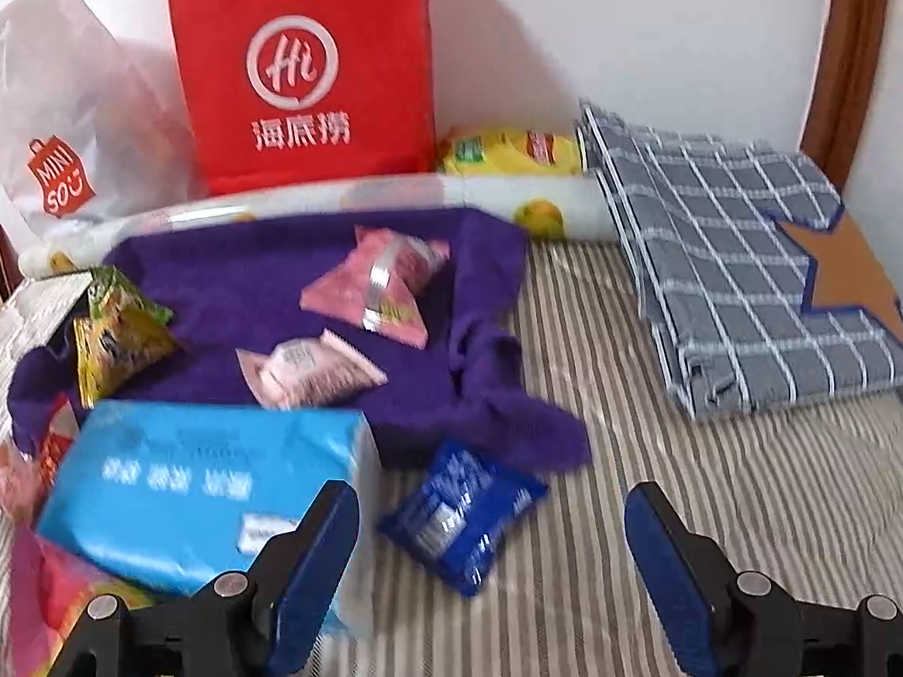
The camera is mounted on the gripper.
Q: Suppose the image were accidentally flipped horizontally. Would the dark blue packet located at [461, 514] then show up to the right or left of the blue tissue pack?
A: Left
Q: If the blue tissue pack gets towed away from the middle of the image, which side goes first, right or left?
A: Left
